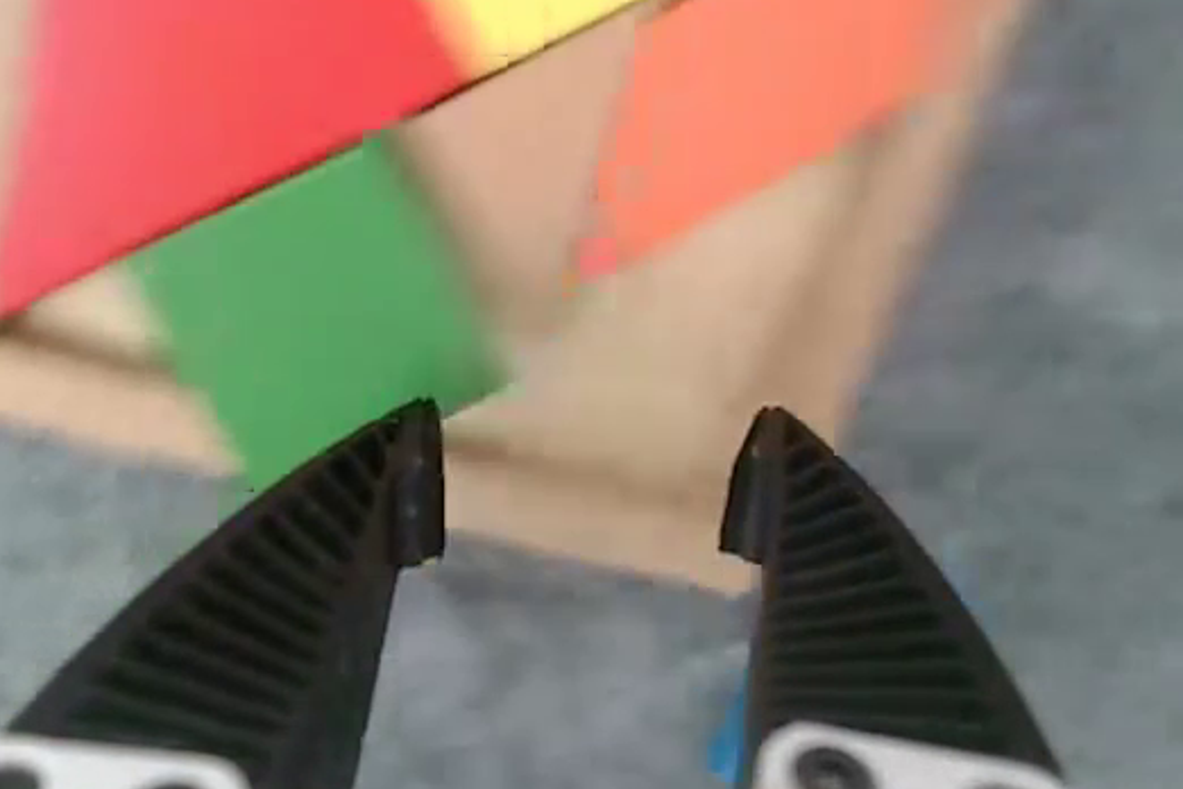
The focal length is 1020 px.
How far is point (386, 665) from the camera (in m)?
0.158
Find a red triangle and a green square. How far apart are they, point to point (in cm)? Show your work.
Red triangle: pixel (232, 26), depth ≈ 11.9 cm
Green square: pixel (313, 307), depth ≈ 12.8 cm
Offset across the image ≈ 3.4 cm
Depth offset = 12.8 - 11.9 = 0.9 cm
Distance = sqrt(offset across the image^2 + depth offset^2) = sqrt(3.4^2 + 0.9^2) = 3.5 cm
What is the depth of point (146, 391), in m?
0.134
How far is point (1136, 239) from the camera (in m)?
0.151
